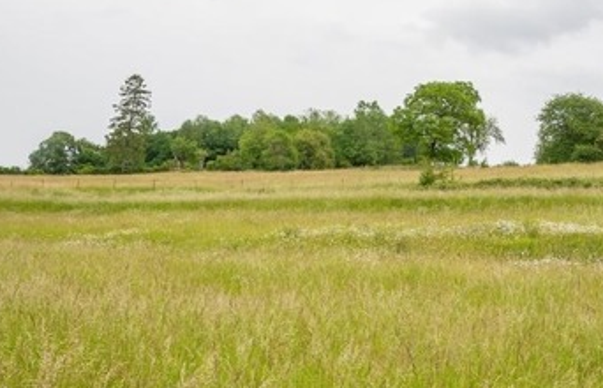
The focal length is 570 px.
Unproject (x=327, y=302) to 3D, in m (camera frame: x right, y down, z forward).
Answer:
(0.34, 1.38, 7.27)

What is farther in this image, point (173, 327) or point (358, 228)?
point (358, 228)

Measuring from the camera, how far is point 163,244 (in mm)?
20104

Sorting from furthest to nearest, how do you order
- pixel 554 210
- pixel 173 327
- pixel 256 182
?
pixel 256 182 > pixel 554 210 > pixel 173 327

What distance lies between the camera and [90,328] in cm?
588

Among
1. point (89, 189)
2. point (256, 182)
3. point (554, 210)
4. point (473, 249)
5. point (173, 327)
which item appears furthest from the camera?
point (256, 182)

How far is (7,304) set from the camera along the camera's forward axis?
6881mm

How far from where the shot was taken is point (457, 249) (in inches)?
665

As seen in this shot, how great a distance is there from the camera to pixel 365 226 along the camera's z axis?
2265 cm

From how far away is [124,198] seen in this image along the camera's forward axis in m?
45.4

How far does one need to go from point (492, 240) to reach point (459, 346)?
14240mm

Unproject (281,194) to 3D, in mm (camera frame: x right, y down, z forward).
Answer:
(-1411, 65, 42742)

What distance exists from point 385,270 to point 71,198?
134 feet

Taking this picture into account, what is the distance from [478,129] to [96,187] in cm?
4198

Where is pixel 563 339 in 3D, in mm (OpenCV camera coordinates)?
(2524, 1404, 5294)

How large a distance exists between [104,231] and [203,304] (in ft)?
65.3

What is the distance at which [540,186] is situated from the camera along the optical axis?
43.4m

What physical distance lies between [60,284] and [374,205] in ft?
91.6

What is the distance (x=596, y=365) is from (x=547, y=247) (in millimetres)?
13665

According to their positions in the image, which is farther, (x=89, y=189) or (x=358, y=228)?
(x=89, y=189)

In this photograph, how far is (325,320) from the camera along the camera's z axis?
6183 millimetres

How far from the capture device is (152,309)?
22.0ft

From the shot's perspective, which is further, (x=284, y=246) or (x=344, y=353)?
(x=284, y=246)
